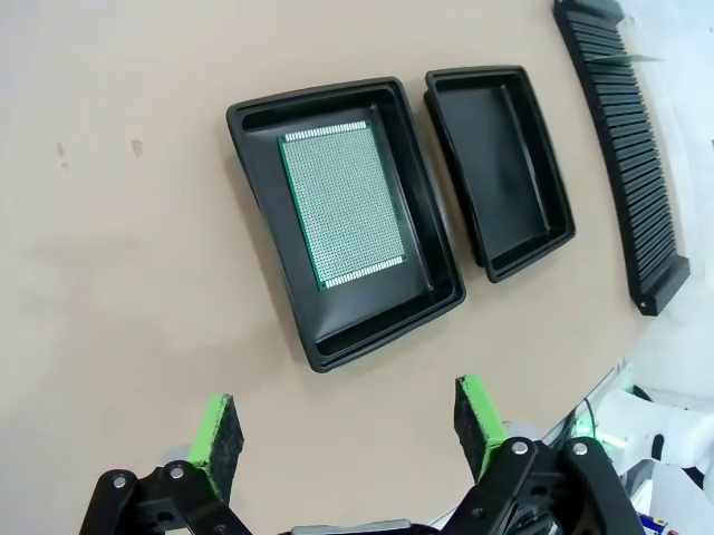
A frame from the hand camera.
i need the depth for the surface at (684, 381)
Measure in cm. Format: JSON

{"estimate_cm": 136}

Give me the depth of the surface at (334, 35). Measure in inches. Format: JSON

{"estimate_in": 12}

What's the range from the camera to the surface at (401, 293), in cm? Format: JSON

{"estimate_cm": 33}

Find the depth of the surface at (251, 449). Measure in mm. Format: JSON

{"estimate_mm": 276}

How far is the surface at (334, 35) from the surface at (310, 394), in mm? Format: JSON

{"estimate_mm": 292}

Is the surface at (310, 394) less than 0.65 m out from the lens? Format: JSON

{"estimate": true}

